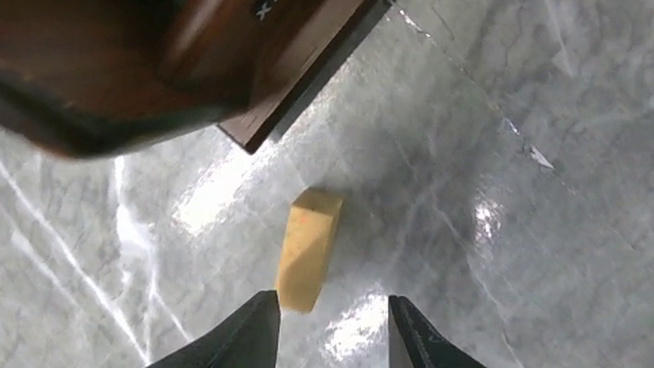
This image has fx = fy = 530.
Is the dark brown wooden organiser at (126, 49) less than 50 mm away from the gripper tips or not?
No.
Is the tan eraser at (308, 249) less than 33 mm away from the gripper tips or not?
Yes.
